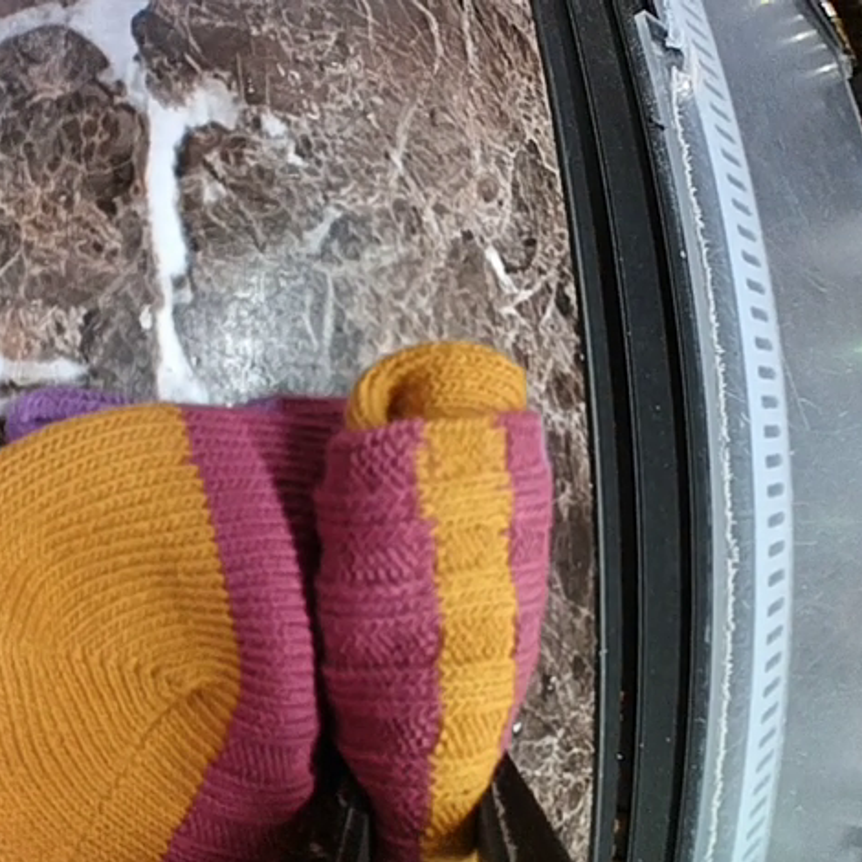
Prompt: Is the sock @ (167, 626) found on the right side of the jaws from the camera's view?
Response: No.

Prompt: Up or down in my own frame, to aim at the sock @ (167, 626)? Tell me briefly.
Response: In the picture, up.

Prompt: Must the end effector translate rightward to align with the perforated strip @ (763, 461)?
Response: Yes.

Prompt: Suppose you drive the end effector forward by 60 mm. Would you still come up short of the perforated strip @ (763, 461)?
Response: Yes.

